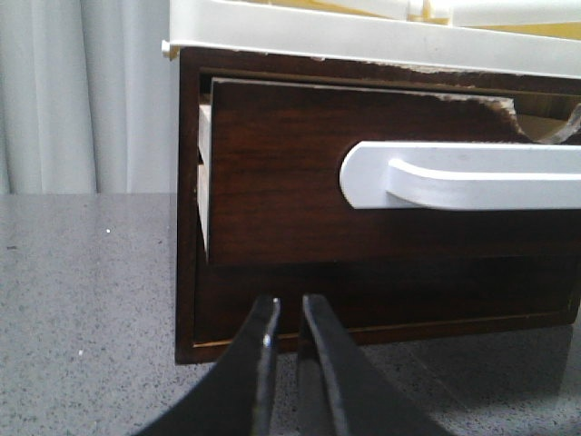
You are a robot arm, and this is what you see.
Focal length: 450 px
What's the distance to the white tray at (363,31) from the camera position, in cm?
Somewhere near 29.0 cm.
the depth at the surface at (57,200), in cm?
Looks like 67.8 cm.
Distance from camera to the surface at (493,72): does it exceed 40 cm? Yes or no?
No.
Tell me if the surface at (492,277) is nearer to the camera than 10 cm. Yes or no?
No.
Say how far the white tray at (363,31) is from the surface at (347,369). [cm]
Straight line: 25.5 cm.
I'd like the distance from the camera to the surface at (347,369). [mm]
I'd estimate 79 mm.
